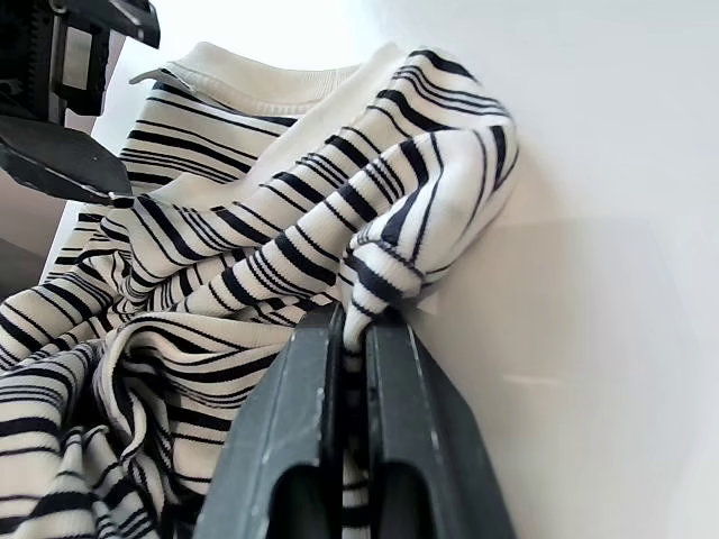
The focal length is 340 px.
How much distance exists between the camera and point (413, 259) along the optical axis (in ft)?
0.248

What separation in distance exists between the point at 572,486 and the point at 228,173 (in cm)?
15.5

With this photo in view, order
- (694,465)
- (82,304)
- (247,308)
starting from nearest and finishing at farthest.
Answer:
(694,465), (247,308), (82,304)

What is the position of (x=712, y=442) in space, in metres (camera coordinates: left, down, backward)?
(-0.069, 0.030, -0.064)

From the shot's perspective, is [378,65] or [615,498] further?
[378,65]

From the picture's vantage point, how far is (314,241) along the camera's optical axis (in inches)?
3.71

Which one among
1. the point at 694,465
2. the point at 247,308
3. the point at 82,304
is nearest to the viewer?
the point at 694,465

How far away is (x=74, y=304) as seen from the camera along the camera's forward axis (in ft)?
0.458

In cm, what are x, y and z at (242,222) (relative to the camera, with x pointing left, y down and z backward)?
(4.0, -2.3, -11.6)

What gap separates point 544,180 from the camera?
90 millimetres

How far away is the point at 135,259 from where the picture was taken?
0.130 m

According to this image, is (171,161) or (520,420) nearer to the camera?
(520,420)

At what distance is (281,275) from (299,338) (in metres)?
0.030

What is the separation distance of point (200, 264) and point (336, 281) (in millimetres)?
60

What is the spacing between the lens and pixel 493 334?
0.084 metres

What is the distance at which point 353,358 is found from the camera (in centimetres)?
7.3

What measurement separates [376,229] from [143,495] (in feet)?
0.286

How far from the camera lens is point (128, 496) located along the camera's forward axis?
0.270 ft

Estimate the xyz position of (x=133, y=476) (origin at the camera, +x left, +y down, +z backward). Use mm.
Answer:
(56, 47, -85)

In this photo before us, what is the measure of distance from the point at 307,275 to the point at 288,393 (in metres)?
0.041

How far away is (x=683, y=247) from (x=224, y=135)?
0.536ft

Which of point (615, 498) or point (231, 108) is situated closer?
point (615, 498)

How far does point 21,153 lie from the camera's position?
0.374ft
